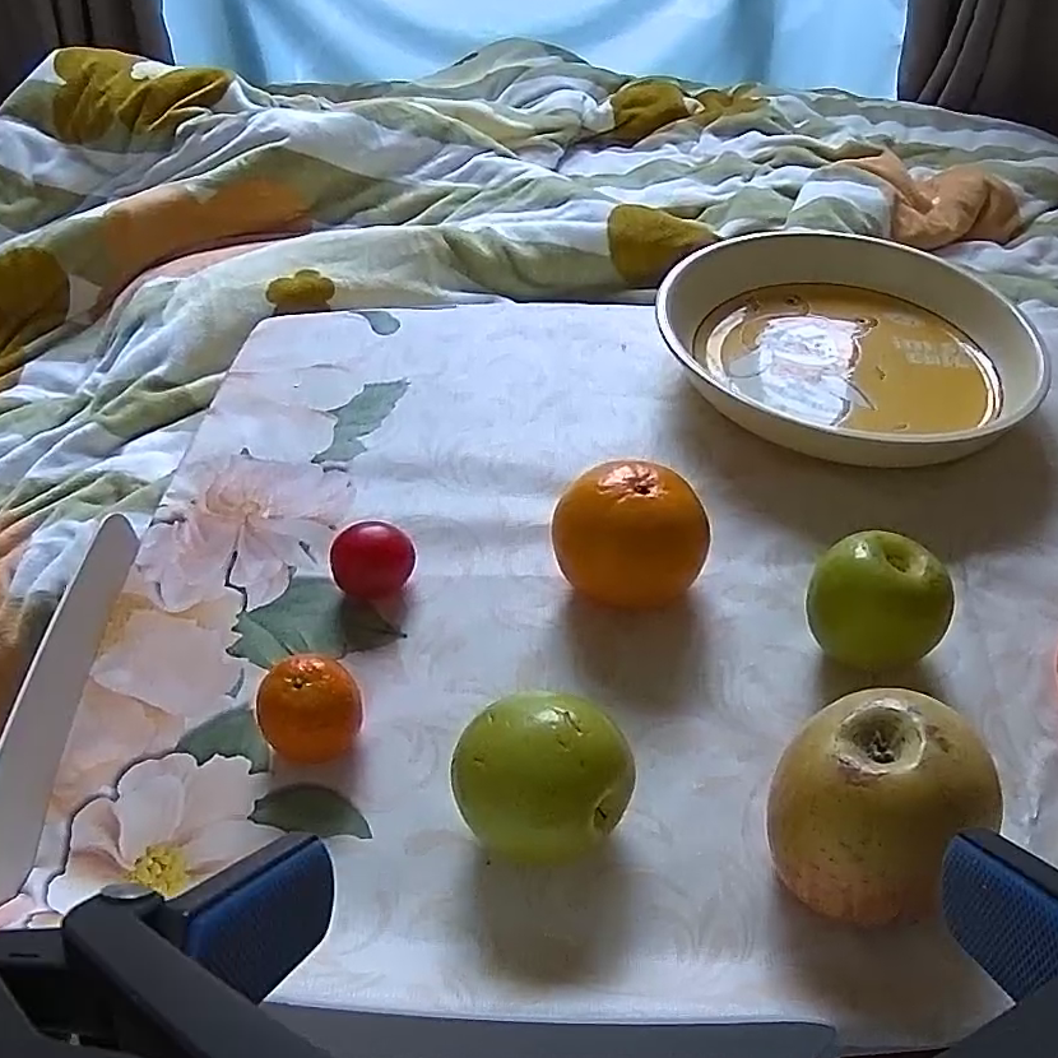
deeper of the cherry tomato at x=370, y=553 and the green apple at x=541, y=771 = the cherry tomato
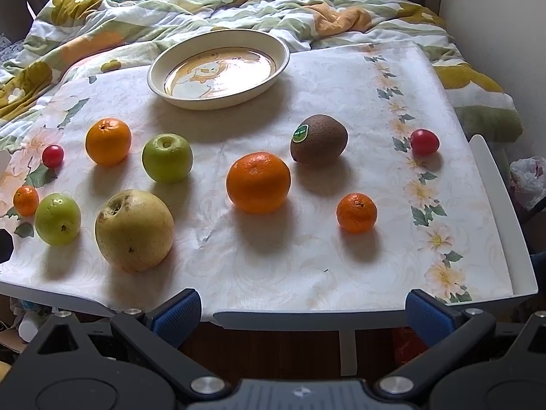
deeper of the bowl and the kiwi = the bowl
